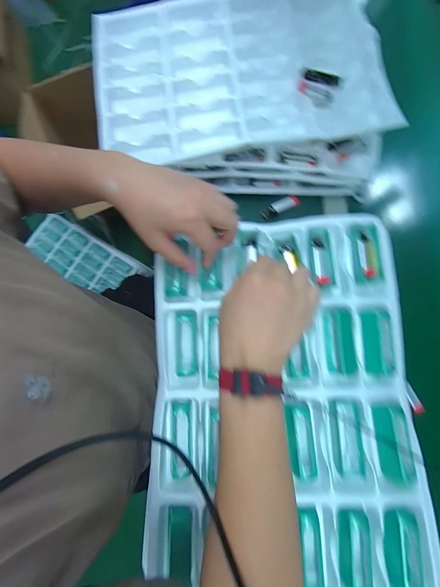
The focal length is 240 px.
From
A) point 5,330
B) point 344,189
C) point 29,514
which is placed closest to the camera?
point 29,514

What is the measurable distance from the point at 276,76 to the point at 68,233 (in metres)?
0.94

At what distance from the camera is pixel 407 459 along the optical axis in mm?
288

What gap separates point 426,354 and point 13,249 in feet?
2.33

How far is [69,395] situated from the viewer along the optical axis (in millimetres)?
233

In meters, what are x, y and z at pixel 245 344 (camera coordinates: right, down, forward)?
(0.023, 0.048, 0.230)

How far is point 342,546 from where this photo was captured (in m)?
0.28

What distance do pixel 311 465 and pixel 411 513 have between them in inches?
4.53

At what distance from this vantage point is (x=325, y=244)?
33.8cm

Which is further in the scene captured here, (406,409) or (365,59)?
(365,59)

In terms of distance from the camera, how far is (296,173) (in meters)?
0.43

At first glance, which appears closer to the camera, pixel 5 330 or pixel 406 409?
pixel 5 330

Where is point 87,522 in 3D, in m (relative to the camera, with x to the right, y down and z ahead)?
(-0.121, 0.207, 0.215)

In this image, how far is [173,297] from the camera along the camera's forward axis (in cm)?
32.8

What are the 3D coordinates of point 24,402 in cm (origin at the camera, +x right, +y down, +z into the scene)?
(-15.7, 8.7, 18.8)

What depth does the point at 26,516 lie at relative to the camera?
0.526 ft

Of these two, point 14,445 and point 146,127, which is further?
point 146,127

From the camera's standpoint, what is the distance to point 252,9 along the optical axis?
0.43 metres

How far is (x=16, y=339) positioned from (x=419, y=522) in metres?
0.45

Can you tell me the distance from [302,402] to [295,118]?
16.68 inches

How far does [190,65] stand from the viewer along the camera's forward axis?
421 mm

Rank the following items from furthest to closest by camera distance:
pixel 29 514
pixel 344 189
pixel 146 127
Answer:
pixel 344 189 > pixel 146 127 > pixel 29 514

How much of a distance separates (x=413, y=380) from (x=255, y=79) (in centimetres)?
64.7
